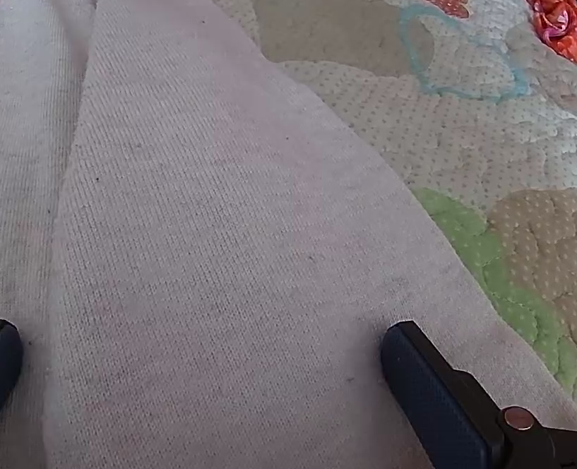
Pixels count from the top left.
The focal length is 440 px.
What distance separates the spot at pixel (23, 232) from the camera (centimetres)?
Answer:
11.1cm
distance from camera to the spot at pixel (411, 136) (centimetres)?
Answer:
17.9cm
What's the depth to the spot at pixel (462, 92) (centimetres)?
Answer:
20.9cm
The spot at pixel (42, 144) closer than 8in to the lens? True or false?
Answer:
True
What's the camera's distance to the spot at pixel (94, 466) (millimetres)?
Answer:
78mm
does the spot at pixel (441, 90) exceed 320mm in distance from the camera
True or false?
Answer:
False
